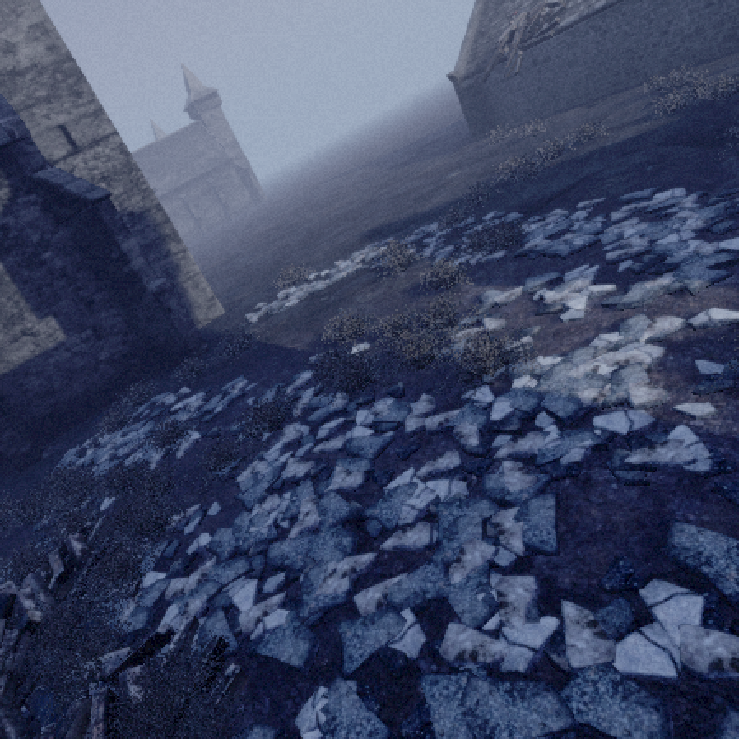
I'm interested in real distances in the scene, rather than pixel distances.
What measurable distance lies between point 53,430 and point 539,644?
46.7ft

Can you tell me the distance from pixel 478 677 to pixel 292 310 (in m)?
11.8

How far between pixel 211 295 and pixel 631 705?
55.9 ft

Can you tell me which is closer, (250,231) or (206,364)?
(206,364)

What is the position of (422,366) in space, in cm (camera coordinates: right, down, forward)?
(74, -6, 801)

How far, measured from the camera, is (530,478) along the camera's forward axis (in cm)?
501

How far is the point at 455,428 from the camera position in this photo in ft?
20.3

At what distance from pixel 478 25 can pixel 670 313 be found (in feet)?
78.9

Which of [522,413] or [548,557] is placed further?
[522,413]

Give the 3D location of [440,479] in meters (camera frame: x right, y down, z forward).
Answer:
(0.69, 1.12, 5.51)

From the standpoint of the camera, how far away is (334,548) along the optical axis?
17.2ft

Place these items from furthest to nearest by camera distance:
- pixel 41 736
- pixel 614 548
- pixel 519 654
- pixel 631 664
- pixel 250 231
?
pixel 250 231
pixel 41 736
pixel 614 548
pixel 519 654
pixel 631 664

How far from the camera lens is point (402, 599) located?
4.38 metres

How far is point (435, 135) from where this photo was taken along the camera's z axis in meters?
38.7

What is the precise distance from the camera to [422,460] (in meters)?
6.07

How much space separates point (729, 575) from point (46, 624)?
6767mm

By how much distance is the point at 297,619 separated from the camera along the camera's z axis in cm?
466

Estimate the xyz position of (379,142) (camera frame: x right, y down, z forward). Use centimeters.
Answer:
(82, -2789, 6496)

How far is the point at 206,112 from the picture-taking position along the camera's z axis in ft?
229

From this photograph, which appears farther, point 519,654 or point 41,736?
point 41,736

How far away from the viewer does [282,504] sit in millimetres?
6337

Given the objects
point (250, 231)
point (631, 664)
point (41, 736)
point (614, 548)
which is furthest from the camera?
point (250, 231)

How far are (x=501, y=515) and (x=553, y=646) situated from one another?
1258 mm
